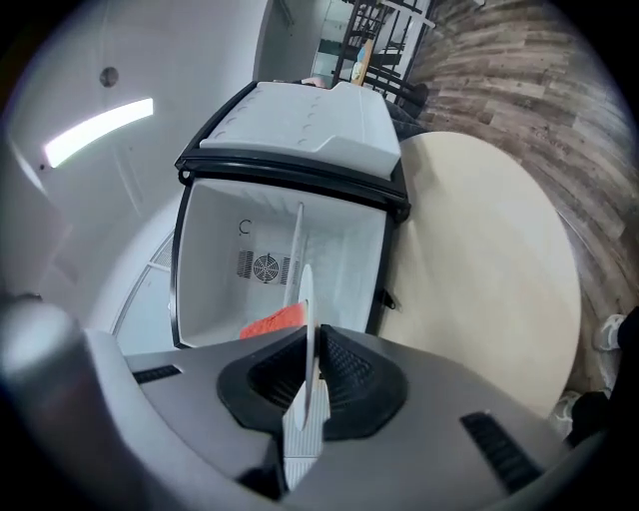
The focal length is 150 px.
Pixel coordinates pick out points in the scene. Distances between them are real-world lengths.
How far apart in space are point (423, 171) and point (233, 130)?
0.41 metres

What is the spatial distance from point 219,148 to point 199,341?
0.42m

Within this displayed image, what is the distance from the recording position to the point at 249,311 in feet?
1.55

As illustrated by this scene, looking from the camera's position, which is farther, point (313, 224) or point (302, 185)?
point (313, 224)

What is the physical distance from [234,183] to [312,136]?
0.19 meters

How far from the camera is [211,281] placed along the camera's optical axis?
373 millimetres

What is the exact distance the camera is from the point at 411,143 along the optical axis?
11.21 inches

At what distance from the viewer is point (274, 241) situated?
1.575ft

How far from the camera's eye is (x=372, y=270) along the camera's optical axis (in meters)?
0.31

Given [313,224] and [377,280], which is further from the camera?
[313,224]

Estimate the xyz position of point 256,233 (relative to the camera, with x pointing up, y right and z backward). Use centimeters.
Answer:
(7.3, -20.8, -47.2)

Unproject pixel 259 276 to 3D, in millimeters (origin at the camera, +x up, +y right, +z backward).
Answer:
(-71, -196, -470)

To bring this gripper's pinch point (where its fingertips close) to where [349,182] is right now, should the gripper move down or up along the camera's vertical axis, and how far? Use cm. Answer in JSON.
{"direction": "up", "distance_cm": 17.9}

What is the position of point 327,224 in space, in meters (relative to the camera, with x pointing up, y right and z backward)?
(0.094, 0.026, -0.449)

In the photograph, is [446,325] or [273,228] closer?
[446,325]

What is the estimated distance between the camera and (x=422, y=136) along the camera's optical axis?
246mm

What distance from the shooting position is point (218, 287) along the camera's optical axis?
0.41 meters

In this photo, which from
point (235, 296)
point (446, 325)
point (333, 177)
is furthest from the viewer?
point (235, 296)

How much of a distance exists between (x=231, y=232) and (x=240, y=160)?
0.29m

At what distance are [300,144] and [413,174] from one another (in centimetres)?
25.2

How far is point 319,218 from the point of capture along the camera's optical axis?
40.8 cm

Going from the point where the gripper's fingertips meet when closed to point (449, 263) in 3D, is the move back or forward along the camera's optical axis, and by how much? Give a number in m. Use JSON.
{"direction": "forward", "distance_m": 0.077}

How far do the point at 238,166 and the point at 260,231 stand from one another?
0.881 feet

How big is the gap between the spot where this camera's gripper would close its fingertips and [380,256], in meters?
0.24

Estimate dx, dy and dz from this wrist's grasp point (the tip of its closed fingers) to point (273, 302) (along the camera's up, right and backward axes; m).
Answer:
(-0.108, -0.149, -0.379)

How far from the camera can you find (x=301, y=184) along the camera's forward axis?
272 mm

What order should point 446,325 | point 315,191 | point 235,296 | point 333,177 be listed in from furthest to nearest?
point 235,296, point 315,191, point 333,177, point 446,325
